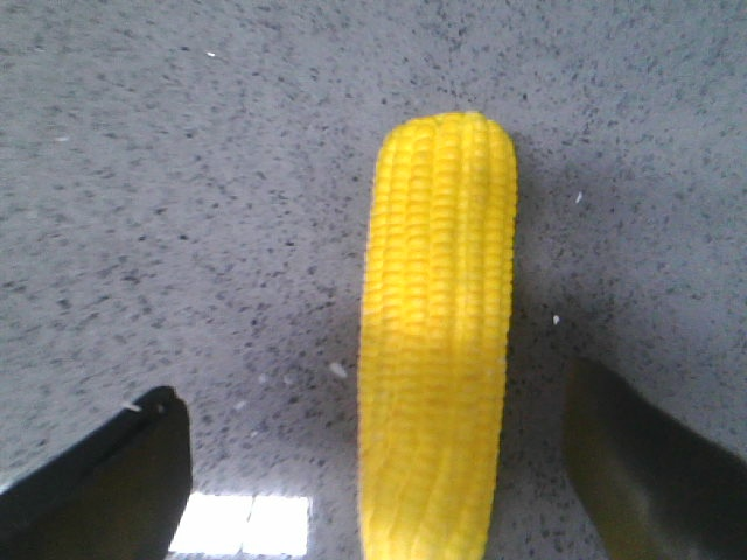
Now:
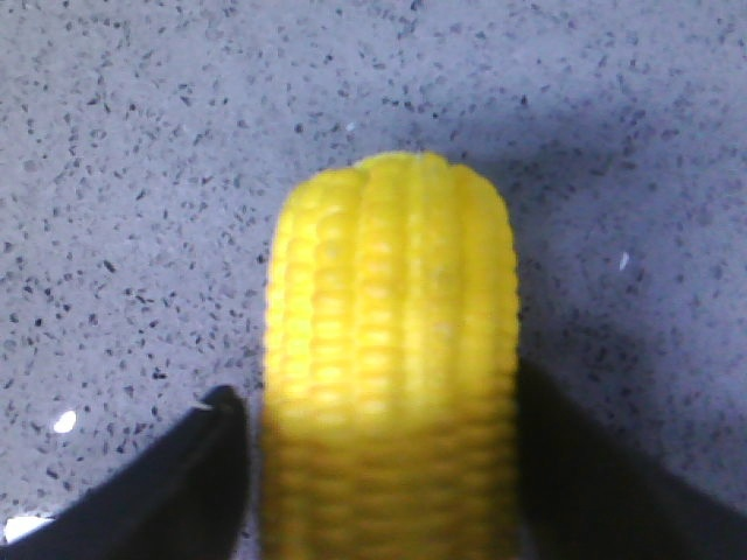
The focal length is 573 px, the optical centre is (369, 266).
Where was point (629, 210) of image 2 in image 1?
[584, 168]
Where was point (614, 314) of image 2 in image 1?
[571, 228]
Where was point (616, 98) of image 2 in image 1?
[582, 99]
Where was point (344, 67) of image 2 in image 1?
[414, 66]
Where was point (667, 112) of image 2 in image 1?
[612, 110]
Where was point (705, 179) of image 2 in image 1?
[632, 153]
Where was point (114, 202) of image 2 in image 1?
[268, 136]
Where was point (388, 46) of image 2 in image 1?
[442, 55]
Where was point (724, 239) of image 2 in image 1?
[640, 190]
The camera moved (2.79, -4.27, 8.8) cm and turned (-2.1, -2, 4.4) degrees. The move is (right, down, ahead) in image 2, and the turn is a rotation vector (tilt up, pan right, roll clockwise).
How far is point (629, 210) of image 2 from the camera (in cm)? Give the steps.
In image 1: (584, 168)
Lens distortion: small
With the camera's turn undone = (584, 168) rotated by (2.1, 2, -4.4) degrees = (600, 127)
Disparity in y = 127 − 210 = -83 px
Pixels from centre = 127 − 266 = -139 px
Depth = (focal length × move down − pixels from centre × move ahead) / disparity = (573 × (-4.27) − (-139) × 8.8) / (-83) = (-2446.71 − (-1223.2)) / (-83) = -1223.51 / (-83) = 14.7 cm
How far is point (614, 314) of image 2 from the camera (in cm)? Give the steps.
In image 1: (571, 228)
Lens distortion: small
With the camera's turn undone = (571, 228) rotated by (2.1, 2, -4.4) degrees = (590, 190)
Disparity in y = 190 − 314 = -124 px
Pixels from centre = 190 − 266 = -76 px
Depth = (focal length × move down − pixels from centre × move ahead) / disparity = (573 × (-4.27) − (-76) × 8.8) / (-124) = (-2446.71 − (-668.8)) / (-124) = -1777.91 / (-124) = 14.3 cm
